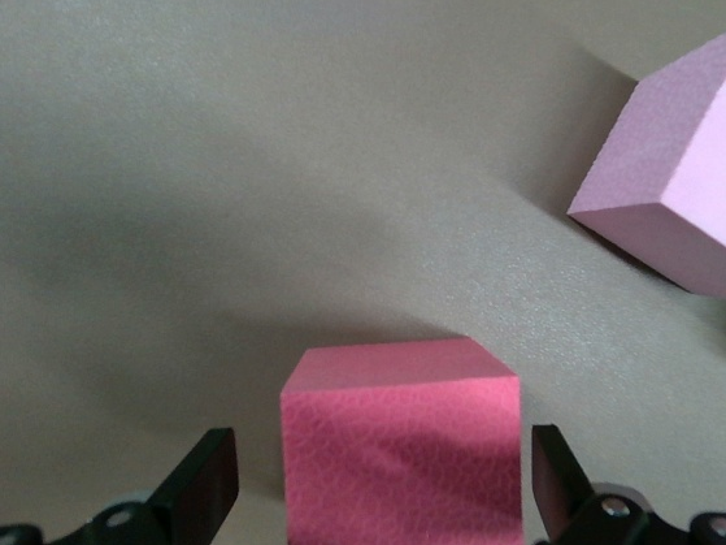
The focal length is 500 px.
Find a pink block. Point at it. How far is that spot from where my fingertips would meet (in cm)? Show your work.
Where the fingertips would meet: at (385, 433), depth ≈ 16.4 cm
Pink block: at (403, 431), depth ≈ 12.4 cm
Ahead = object depth - fingertip depth = 12.4 - 16.4 = -4.0 cm
Right of the fingertips ≈ 0.7 cm
Down from the fingertips ≈ -1.5 cm
Distance = √(ahead² + right² + down²) = √((-4.0)² + 0.7² + (-1.5)²) = 4.3 cm
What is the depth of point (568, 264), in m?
0.191
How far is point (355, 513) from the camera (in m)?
0.123
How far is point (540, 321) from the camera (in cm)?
19.0
